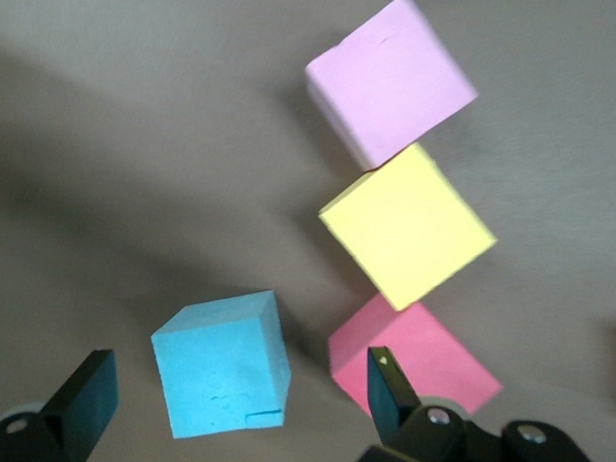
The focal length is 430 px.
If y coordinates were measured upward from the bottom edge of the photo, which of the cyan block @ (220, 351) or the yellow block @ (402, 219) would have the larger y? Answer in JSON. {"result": "the yellow block"}
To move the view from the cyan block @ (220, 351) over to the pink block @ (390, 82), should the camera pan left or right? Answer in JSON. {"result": "right"}
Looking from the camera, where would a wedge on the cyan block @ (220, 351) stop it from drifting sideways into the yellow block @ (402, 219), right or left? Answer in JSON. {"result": "right"}
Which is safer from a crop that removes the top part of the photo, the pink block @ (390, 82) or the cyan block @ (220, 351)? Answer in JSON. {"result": "the cyan block"}
